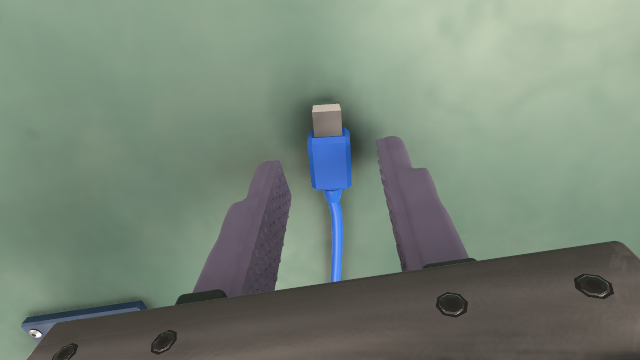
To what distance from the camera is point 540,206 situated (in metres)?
0.177

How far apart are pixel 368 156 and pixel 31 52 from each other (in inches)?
5.86

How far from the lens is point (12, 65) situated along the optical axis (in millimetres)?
149

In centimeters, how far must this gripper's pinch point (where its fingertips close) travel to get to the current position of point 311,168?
0.9

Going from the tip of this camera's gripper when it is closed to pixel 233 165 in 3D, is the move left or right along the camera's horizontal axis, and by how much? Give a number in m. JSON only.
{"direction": "left", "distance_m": 0.047}

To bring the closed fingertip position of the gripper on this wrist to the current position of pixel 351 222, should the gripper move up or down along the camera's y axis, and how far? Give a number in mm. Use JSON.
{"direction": "down", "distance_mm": 27}

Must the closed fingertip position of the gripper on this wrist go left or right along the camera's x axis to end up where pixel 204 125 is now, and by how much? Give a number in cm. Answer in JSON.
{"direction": "left", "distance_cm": 5.7}

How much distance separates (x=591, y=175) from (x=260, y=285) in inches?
6.39

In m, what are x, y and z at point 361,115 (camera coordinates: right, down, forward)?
(0.018, -0.028, 0.156)

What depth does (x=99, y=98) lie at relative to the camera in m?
0.155

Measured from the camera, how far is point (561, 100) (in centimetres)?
14.9

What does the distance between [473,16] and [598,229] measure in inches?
5.18

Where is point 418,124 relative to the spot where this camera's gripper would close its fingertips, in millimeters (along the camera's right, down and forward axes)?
(39, -20, 4)

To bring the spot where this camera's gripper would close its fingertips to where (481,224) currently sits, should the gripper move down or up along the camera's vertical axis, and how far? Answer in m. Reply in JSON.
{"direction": "down", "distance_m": 0.028}

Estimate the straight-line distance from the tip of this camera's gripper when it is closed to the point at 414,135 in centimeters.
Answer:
4.1

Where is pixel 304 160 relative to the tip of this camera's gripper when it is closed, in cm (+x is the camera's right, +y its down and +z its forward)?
(-1.2, -0.5, 1.5)

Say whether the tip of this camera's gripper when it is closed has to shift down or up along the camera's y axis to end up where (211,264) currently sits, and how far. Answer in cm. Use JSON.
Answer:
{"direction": "down", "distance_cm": 2.8}

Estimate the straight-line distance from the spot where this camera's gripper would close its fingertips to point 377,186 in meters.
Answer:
0.032

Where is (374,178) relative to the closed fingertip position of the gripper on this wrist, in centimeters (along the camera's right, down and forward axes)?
(2.1, 0.4, 1.9)

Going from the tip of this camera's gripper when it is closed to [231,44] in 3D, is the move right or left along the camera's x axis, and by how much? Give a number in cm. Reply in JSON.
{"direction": "left", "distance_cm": 4.0}
